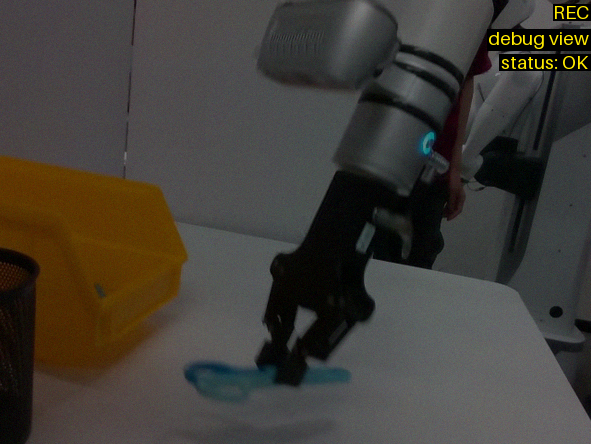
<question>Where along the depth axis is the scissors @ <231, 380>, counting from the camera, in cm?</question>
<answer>35.2 cm.</answer>
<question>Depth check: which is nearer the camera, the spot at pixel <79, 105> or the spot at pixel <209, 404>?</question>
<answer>the spot at pixel <209, 404></answer>
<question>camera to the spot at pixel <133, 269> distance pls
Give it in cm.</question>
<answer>I'd estimate 51.7 cm.</answer>
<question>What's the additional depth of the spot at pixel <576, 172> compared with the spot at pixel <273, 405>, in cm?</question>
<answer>That's about 146.4 cm.</answer>
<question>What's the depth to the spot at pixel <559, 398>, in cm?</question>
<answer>It's 48.4 cm away.</answer>
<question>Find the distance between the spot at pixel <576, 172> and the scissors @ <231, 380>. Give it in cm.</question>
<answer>The distance is about 182.9 cm.</answer>
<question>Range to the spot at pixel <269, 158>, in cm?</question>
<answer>83.9 cm or so.</answer>
